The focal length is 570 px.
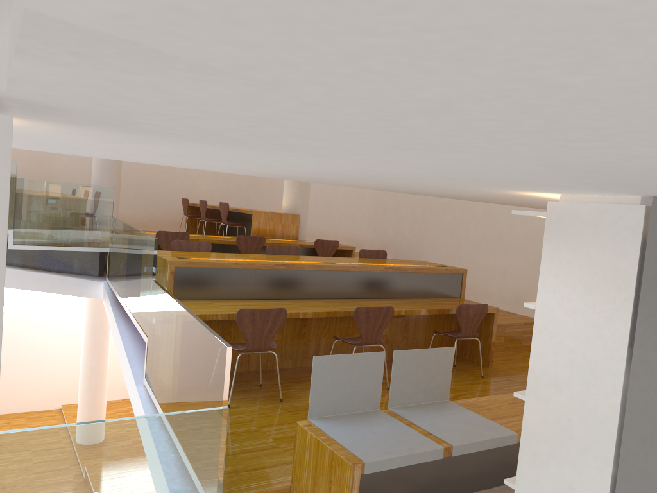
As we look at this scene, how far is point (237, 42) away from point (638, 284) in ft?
5.40

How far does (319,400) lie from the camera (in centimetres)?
295

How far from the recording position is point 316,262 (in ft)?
17.6

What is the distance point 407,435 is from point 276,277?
234cm

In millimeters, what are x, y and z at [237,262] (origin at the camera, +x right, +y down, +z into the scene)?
(-755, 135, 4696)

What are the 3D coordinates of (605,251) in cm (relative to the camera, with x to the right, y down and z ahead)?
(87, 2, 179)

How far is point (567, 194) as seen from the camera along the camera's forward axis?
1.94m

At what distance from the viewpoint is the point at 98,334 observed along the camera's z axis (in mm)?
8904

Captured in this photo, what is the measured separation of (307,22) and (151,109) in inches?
20.5

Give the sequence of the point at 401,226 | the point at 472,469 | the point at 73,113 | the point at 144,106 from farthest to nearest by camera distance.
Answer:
the point at 401,226 > the point at 472,469 > the point at 73,113 > the point at 144,106

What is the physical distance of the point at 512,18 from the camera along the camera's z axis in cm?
34

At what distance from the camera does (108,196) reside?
279 inches

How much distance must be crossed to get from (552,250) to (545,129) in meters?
1.36

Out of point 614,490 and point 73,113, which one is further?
point 614,490

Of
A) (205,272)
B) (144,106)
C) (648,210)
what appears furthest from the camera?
(205,272)

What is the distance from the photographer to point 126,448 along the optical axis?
2358 mm

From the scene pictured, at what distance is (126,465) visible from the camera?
2367mm

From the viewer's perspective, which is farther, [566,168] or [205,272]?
[205,272]

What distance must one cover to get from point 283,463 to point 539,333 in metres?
1.78

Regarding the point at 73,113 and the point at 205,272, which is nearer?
the point at 73,113

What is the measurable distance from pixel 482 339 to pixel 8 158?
5.38 m

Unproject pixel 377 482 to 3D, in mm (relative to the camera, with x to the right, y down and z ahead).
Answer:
(274, 1316, 3176)

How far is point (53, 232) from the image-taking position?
6.78m
